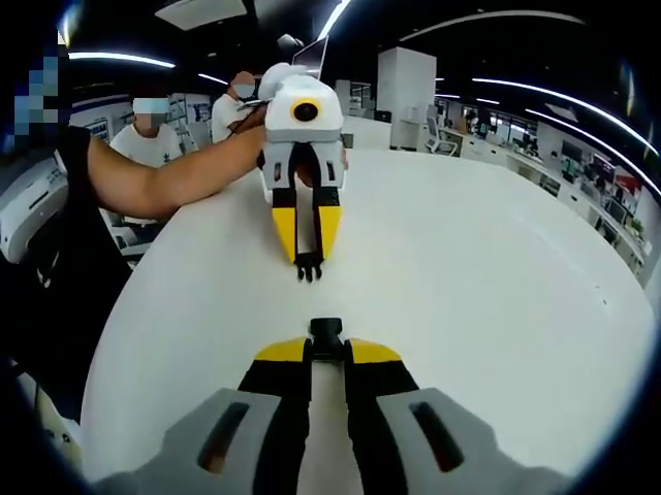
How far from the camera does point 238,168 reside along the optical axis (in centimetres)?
29.4

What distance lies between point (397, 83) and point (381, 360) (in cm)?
484.0

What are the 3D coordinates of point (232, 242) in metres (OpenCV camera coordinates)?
(-0.104, -0.003, 0.219)

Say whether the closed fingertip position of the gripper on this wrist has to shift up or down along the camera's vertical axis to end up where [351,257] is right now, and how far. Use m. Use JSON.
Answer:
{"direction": "up", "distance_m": 0.044}

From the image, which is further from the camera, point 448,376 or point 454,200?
point 454,200

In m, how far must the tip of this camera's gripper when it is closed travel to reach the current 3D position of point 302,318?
0.035

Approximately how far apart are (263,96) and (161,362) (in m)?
0.259

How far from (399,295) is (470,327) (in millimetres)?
64

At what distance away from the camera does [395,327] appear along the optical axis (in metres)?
0.138

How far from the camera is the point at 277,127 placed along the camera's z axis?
0.616 feet

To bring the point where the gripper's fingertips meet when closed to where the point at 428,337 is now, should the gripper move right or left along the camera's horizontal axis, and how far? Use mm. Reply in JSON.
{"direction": "right", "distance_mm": 56}

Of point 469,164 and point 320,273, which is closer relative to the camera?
point 320,273

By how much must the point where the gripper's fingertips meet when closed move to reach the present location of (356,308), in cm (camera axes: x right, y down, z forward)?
(0.8, -0.9, 2.4)

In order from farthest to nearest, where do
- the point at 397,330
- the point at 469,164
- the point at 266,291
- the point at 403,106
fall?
the point at 403,106 → the point at 469,164 → the point at 266,291 → the point at 397,330

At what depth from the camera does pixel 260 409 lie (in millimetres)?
52

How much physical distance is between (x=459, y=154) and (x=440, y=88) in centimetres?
326.0

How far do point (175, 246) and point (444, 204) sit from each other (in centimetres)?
38.2

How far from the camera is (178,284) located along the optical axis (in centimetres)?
16.6

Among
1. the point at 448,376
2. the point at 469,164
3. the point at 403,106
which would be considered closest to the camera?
the point at 448,376

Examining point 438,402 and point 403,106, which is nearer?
point 438,402

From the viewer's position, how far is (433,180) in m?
0.399

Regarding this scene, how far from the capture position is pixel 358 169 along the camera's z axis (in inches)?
17.22

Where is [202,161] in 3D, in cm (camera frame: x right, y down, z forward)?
(-19.3, -12.8, 27.3)

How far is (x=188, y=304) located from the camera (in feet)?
0.484

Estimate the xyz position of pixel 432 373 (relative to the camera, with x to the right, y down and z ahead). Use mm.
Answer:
(63, 79, 106)

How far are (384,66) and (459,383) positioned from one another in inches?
213.51

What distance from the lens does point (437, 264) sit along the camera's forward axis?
0.190 metres
